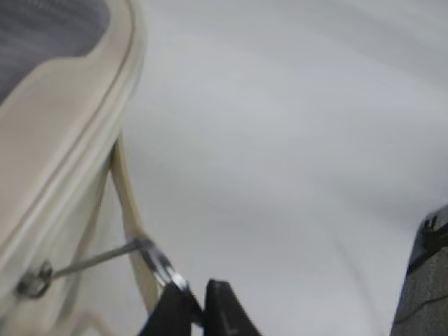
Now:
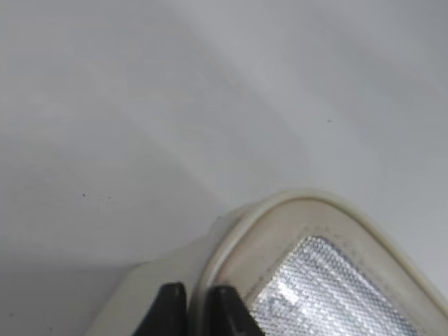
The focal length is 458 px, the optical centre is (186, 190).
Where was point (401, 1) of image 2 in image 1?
out of view
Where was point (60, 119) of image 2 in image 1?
out of view
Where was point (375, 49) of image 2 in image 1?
out of view
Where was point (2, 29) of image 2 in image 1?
out of view
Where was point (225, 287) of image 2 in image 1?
on the gripper
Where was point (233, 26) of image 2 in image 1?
out of view
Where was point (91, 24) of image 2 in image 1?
out of view
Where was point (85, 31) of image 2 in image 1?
out of view
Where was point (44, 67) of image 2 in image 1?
out of view
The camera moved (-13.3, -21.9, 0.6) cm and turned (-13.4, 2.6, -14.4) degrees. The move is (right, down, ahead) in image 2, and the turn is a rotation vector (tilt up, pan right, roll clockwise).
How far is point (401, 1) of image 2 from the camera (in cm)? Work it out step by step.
In image 1: out of view, so can't triangulate
Estimated depth: about 41.1 cm
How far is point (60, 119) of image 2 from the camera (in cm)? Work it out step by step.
In image 1: out of view, so can't triangulate
Estimated depth: about 28.7 cm
